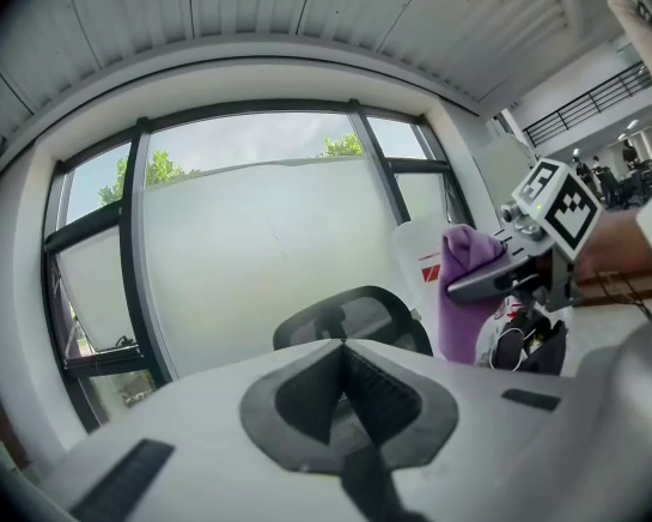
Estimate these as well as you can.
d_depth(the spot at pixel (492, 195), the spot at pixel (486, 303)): 102.8 centimetres
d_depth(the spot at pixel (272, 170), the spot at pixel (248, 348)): 15.0 centimetres
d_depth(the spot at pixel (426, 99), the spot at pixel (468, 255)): 111.7 centimetres
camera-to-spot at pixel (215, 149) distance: 100.0 centimetres
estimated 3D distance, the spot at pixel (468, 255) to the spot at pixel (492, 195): 180.2 centimetres
